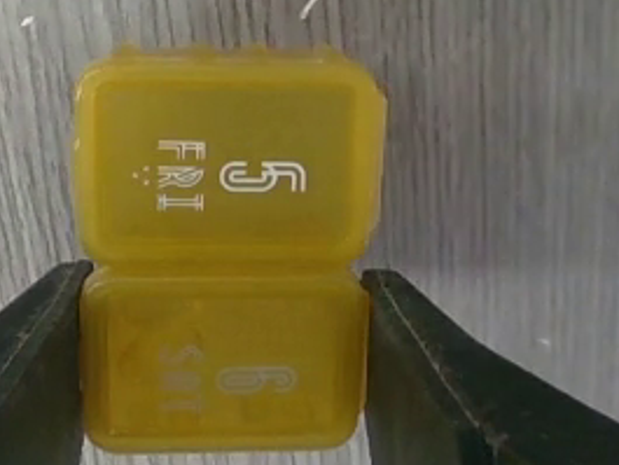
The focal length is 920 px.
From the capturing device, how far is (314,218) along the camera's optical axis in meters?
0.125

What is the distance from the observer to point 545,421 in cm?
8.6

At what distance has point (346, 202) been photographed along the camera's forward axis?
0.411ft

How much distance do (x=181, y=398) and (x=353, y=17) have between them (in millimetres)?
72

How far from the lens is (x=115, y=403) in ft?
0.413

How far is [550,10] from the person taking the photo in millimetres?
157

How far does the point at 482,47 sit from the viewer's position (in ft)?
0.526

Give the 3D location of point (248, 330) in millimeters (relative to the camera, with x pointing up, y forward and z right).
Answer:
(-13, 127, -8)

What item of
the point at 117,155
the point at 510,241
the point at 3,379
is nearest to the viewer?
the point at 3,379

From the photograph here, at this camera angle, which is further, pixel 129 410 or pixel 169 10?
pixel 169 10

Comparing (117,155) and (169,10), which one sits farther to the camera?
(169,10)

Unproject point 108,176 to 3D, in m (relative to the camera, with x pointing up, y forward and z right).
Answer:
(0.007, 0.118, -0.026)

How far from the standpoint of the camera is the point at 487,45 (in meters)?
0.160

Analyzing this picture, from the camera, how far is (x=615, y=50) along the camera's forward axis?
16.0 centimetres

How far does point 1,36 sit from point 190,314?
70 millimetres

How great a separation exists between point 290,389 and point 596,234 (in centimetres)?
7.6

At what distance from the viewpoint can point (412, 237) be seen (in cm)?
17.7

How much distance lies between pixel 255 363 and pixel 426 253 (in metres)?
0.060

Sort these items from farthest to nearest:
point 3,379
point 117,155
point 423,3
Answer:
point 423,3, point 117,155, point 3,379

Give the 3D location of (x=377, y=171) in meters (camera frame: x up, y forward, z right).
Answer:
(0.008, 0.128, 0.009)

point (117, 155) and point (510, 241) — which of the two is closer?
point (117, 155)

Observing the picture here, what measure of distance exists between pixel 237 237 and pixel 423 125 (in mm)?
56

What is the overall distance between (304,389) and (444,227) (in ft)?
0.189
